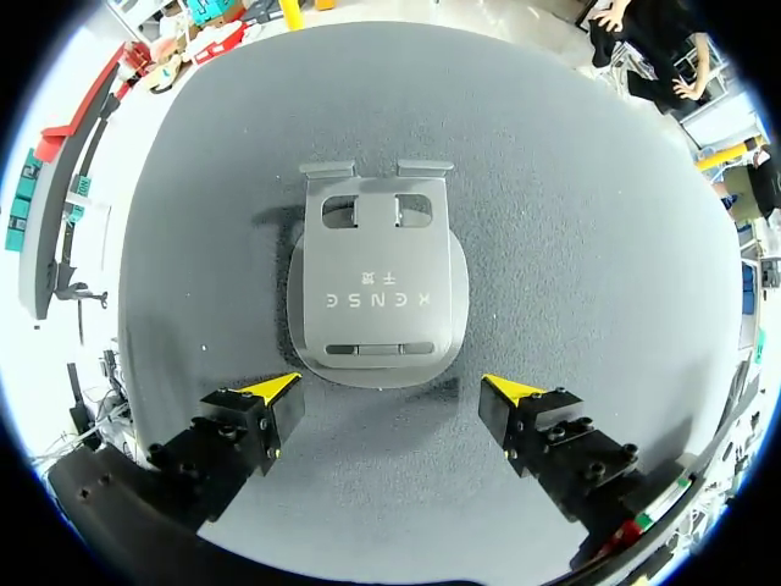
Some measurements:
the metal phone stand located at (378, 250) real width - 8 cm.
